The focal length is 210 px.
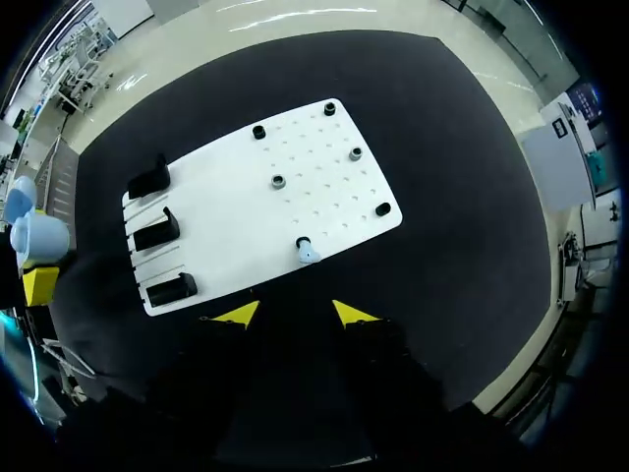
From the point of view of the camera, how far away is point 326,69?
220 millimetres

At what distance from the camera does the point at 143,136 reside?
21.0cm

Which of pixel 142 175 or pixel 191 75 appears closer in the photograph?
pixel 142 175

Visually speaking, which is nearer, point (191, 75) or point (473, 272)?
point (473, 272)

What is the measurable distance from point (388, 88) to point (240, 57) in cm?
22.5

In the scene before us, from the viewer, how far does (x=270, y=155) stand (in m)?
0.197

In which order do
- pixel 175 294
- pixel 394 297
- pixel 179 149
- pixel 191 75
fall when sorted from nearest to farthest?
pixel 175 294 → pixel 394 297 → pixel 179 149 → pixel 191 75

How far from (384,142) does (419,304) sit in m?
0.177

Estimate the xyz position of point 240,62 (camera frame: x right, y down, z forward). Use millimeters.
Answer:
(-93, -250, 226)

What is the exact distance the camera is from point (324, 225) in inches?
7.37

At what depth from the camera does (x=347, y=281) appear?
7.19 inches

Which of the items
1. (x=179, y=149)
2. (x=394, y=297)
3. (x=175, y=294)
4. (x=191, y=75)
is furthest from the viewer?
(x=191, y=75)

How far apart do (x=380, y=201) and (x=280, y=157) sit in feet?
0.350

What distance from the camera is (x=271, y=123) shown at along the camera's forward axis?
203 millimetres

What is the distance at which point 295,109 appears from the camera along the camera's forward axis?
20.6cm

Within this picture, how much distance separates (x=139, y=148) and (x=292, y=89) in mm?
224

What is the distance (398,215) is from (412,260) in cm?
4.6

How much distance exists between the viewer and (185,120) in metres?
0.211

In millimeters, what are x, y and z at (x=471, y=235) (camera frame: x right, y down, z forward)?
(200, 7, 187)

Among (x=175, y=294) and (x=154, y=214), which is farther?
(x=154, y=214)

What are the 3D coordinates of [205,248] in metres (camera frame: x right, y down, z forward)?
(-0.093, 0.018, 0.185)

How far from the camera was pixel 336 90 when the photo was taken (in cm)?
21.4

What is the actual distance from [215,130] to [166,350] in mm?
263
